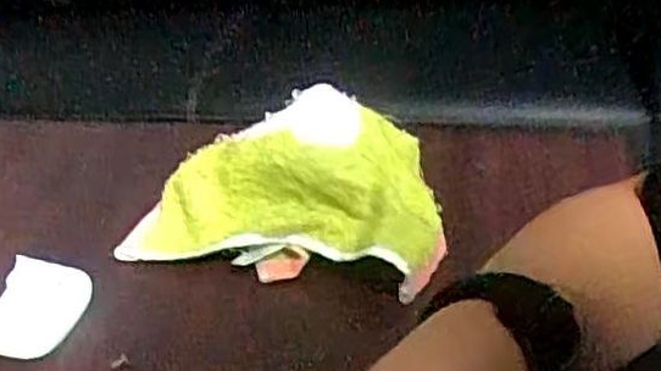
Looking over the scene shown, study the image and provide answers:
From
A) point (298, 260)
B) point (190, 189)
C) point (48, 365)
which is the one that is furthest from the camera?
point (190, 189)

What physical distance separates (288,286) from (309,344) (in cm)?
3.9

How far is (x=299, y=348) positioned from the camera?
1.659ft

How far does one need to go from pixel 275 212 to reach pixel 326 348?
9.3cm

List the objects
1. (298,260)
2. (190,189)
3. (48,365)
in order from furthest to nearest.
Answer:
(190,189)
(298,260)
(48,365)

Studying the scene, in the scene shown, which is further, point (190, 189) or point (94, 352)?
point (190, 189)

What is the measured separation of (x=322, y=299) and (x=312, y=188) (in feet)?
0.23

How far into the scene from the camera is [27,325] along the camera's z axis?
0.53 metres

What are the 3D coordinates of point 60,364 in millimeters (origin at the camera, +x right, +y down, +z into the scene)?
(-153, 101, 455)

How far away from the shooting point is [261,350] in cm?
51.0

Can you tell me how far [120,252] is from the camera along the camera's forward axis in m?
0.55

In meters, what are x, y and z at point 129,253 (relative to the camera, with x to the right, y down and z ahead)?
(-0.136, 0.046, 0.548)

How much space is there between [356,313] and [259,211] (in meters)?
0.10

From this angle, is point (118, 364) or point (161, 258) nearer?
point (118, 364)

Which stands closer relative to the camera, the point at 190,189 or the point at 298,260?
the point at 298,260

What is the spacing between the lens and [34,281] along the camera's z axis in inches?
20.66

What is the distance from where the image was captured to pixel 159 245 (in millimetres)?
541

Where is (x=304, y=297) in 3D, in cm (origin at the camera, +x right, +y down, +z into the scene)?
(-1.6, 7.0, 50.7)

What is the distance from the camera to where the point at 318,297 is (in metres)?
0.50

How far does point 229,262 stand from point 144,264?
63 millimetres

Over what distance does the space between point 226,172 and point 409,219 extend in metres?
0.13

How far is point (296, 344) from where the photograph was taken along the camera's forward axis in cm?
50.6

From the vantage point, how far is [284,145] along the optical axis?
20.89 inches
